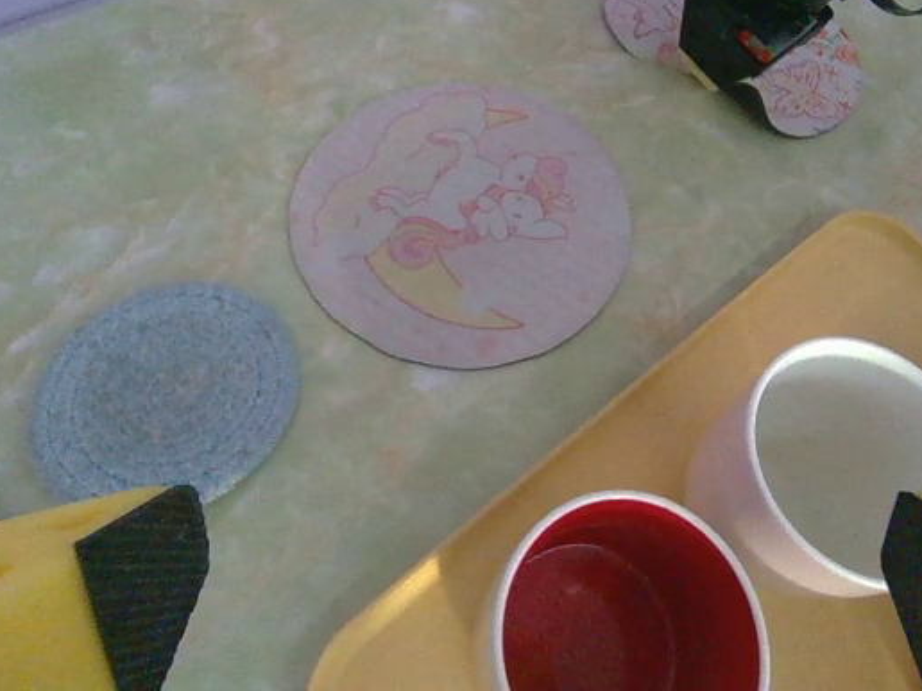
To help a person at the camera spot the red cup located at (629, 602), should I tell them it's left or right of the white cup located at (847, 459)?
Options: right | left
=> left
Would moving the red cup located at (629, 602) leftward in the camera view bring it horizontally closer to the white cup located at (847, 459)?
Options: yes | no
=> no
